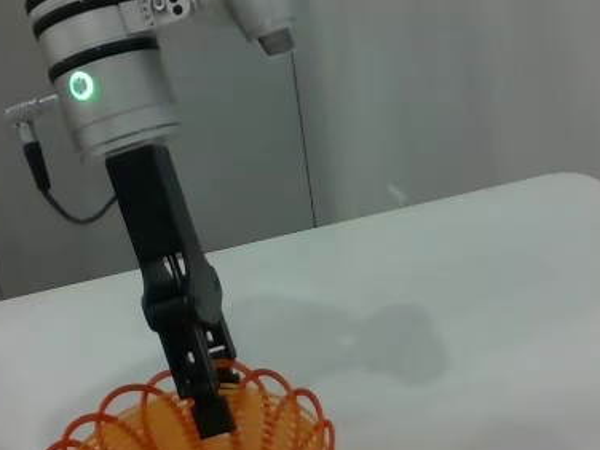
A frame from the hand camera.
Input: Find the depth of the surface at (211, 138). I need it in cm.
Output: 188.8 cm
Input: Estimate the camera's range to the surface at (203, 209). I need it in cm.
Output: 194.2 cm
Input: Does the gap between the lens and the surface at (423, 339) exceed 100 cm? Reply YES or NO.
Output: NO
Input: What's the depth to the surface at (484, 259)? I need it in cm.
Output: 74.1 cm
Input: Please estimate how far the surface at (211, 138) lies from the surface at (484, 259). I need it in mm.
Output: 1205 mm
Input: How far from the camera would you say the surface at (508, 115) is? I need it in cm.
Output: 104.5 cm
